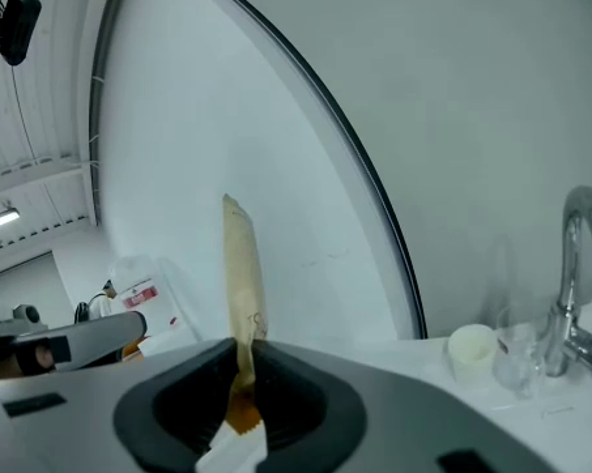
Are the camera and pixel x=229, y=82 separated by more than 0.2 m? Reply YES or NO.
YES.
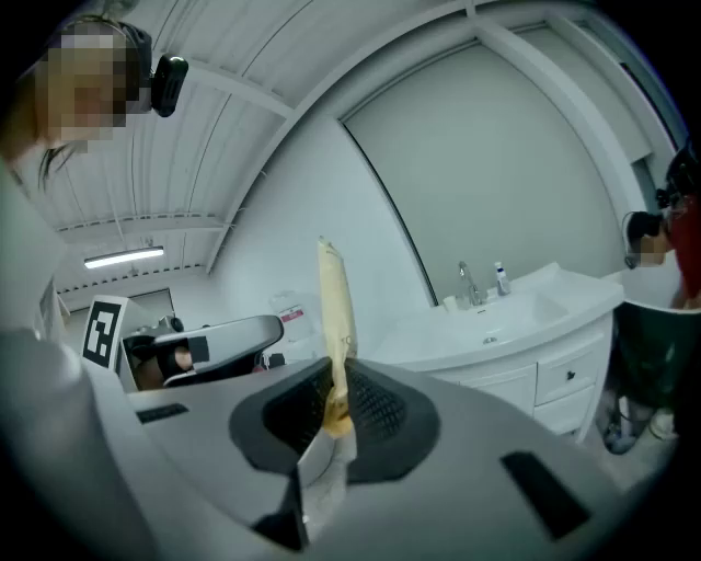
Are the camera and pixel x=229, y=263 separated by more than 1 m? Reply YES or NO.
YES.
